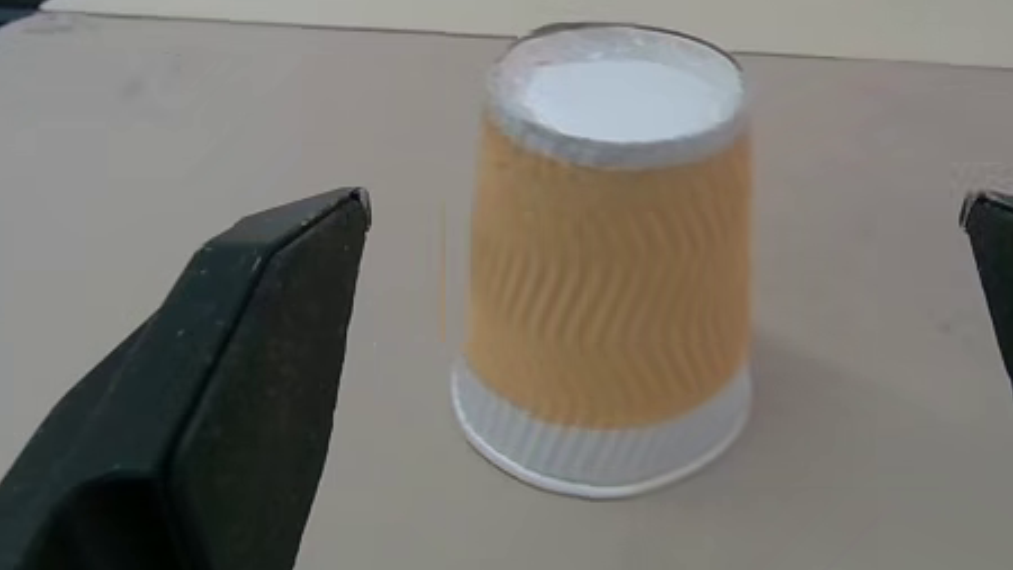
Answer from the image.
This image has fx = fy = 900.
[request] Before the grasp: does the lone cup at <611, 264> fit within a 4 inches grip aperture?
Options: Yes | No
[reply] Yes
[request] Along whichever side is longest, how long is the lone cup at <611, 264>?
Options: 3 inches | 4 inches
[reply] 4 inches
[request] The lone cup at <611, 264> — depth?
Options: 67 inches | 31 inches | 7 inches | 14 inches
[reply] 7 inches
